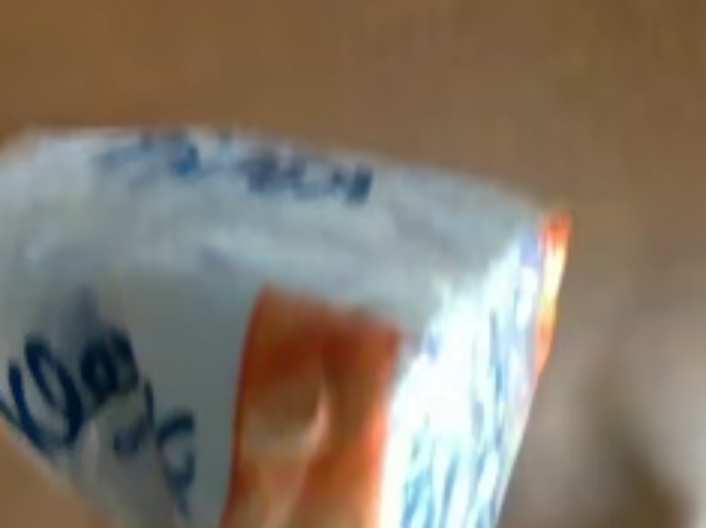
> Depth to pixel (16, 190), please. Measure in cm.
The depth is 8.9 centimetres.
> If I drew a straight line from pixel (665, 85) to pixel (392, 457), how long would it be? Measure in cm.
I'd say 45.3 centimetres.
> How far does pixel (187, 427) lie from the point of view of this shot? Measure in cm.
The depth is 7.4 centimetres.
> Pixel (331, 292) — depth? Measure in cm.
The depth is 7.3 centimetres.
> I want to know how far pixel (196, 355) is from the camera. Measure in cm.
Roughly 7.4 centimetres.
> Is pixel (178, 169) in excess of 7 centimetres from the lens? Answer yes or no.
Yes
